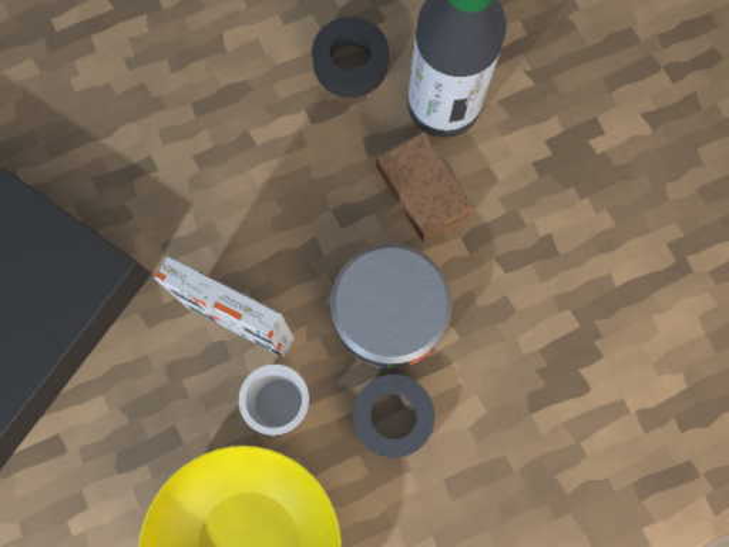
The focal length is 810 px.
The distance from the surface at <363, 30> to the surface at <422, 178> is 12.9 cm.
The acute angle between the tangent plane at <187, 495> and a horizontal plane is 45°.
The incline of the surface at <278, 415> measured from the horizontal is 0°.
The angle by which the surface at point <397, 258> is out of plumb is 90°.
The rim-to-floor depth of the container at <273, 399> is 3.3 cm.
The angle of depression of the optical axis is 77°.
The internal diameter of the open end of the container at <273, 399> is 3.8 cm.
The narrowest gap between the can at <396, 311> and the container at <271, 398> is 3.9 cm.
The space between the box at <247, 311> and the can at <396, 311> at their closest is 3.0 cm.
